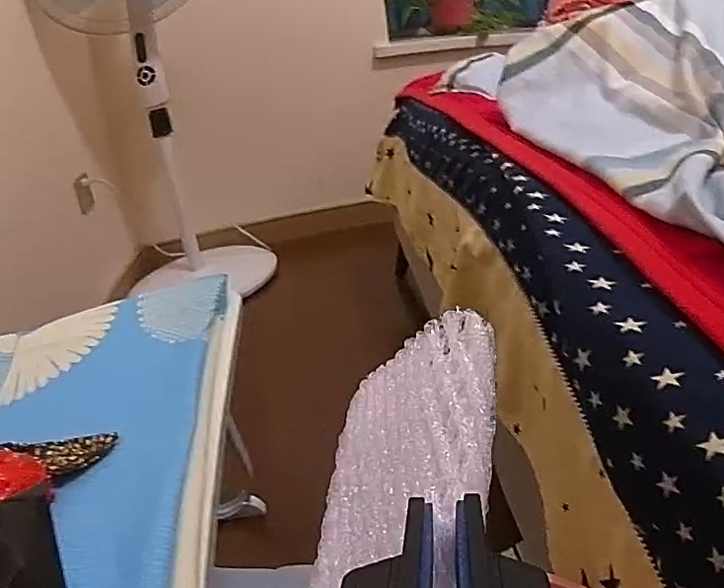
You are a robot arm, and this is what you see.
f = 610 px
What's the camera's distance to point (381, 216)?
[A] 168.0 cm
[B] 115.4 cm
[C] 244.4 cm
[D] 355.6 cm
A
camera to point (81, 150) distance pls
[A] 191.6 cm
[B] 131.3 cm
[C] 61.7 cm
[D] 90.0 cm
B
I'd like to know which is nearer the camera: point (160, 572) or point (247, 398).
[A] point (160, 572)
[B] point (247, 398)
A
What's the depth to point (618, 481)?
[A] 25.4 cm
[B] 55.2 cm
A
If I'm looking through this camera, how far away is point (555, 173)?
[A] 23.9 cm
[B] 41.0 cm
B
